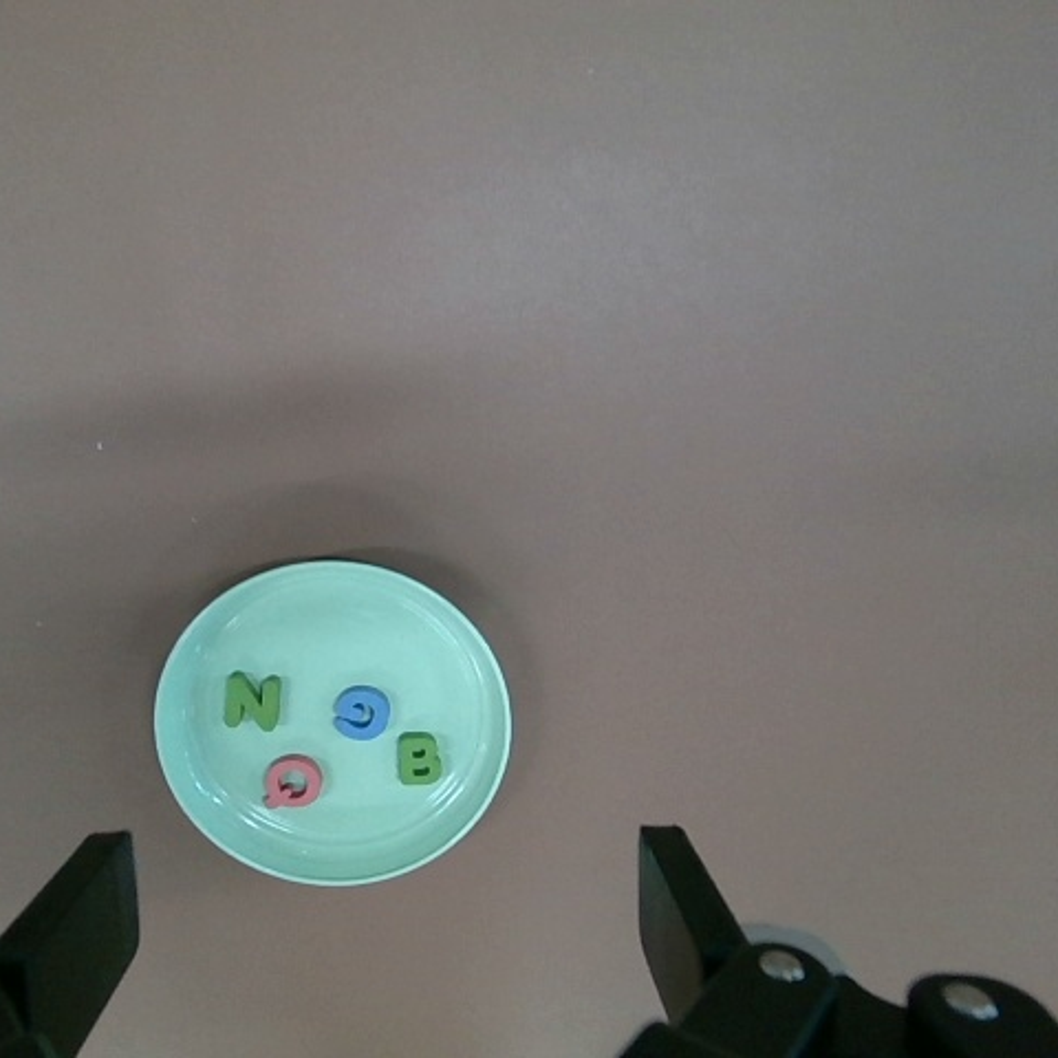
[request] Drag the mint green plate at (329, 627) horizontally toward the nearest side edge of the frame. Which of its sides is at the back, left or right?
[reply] right
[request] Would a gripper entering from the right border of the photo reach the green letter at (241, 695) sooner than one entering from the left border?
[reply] no
